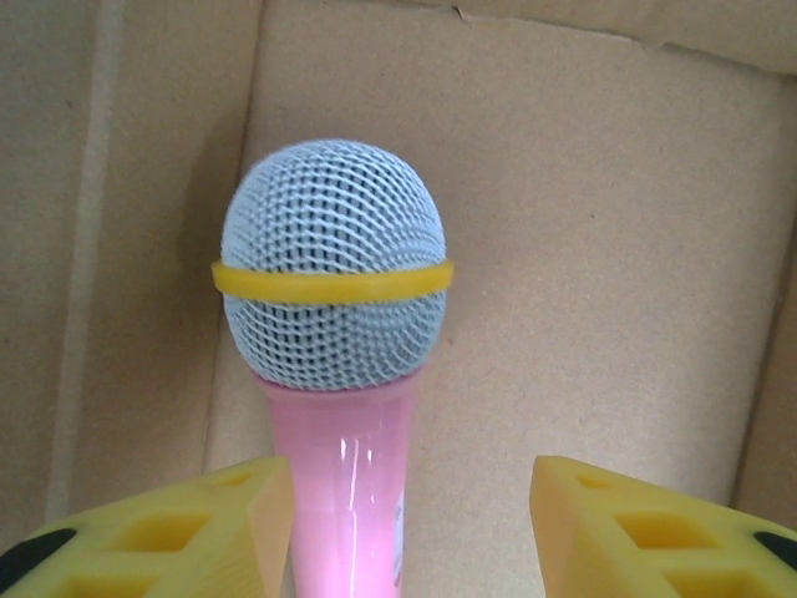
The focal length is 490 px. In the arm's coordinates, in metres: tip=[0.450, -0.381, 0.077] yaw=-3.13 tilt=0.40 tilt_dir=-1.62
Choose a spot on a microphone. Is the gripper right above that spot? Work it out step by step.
Microphone: pixel (333, 273)
Where the gripper would land: (409, 445)
Gap right in the image ~ -0.014 m
Gap up in the image ~ 0.040 m
Image right, in the arm's axes = (cos(yaw), sin(yaw)) = (cos(-3.13), sin(-3.13)) = (-1.000, -0.012)
Image up, in the arm's axes = (-sin(yaw), cos(yaw)) = (0.012, -1.000)
Move = gap right * image right + gap up * image up = -0.014 * (-1.000, -0.012) + 0.040 * (0.012, -1.000) = (0.014, -0.040) m
Goal = tip + move = (0.450, -0.381) + (0.014, -0.040) = (0.464, -0.421) m
Length of the move = sqrt(0.014**2 + (-0.040)**2) = 0.042 m
Lined up (within 0.02 m)? 0.042 >= 0.02, so no
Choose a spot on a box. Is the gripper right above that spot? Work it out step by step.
Box: pixel (602, 148)
Where the gripper would land: (409, 445)
Gap right in the image ~ 0.056 m
Gap up in the image ~ 0.075 m
Image right, in the arm's axes = (cos(yaw), sin(yaw)) = (cos(-3.13), sin(-3.13)) = (-1.000, -0.012)
Image up, in the arm's axes = (-sin(yaw), cos(yaw)) = (0.012, -1.000)
Move = gap right * image right + gap up * image up = 0.056 * (-1.000, -0.012) + 0.075 * (0.012, -1.000) = (-0.055, -0.076) m
Goal = tip + move = (0.450, -0.381) + (-0.055, -0.076) = (0.395, -0.457) m
Length of the move = sqrt((-0.055)**2 + (-0.076)**2) = 0.094 m
Lined up (within 0.02 m)? 0.094 >= 0.02, so no
